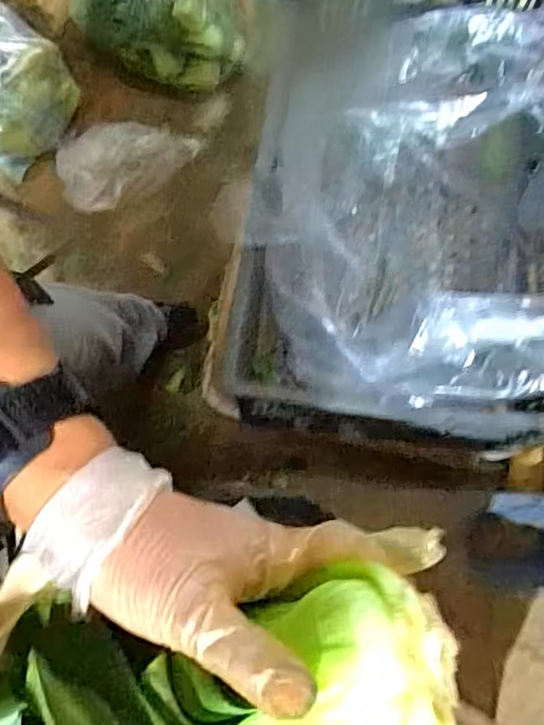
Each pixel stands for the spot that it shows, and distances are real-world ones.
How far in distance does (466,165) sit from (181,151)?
26.18 inches

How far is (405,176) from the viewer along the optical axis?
90.5 centimetres

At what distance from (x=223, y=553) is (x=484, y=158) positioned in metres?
0.811

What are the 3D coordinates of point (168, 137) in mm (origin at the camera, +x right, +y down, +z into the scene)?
(-224, -488, 1304)

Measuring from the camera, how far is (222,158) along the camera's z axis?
1.371m

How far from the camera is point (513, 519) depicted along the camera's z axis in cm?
109.9

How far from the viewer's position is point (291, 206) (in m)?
0.673

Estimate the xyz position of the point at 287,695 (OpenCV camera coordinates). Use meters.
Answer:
(0.005, 0.102, 0.184)

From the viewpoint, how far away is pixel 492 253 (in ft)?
2.814

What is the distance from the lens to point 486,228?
33.87 inches

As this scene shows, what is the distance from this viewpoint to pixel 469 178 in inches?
34.72

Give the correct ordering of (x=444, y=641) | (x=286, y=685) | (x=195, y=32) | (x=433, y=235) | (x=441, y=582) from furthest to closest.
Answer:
(x=195, y=32) → (x=441, y=582) → (x=433, y=235) → (x=444, y=641) → (x=286, y=685)

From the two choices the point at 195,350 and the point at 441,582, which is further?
the point at 195,350

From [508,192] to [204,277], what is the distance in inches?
24.86

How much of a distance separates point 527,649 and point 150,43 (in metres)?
1.364

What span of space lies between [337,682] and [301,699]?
0.59 inches

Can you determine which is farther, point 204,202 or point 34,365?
point 204,202

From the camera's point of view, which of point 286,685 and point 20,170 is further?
point 20,170

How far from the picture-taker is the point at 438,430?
70.8 cm

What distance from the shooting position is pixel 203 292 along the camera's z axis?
124.5cm

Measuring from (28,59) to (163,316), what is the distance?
0.615m

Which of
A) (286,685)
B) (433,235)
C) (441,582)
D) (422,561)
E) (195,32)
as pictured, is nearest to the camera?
(286,685)

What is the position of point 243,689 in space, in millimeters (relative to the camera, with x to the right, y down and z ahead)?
(-9, 104, 191)
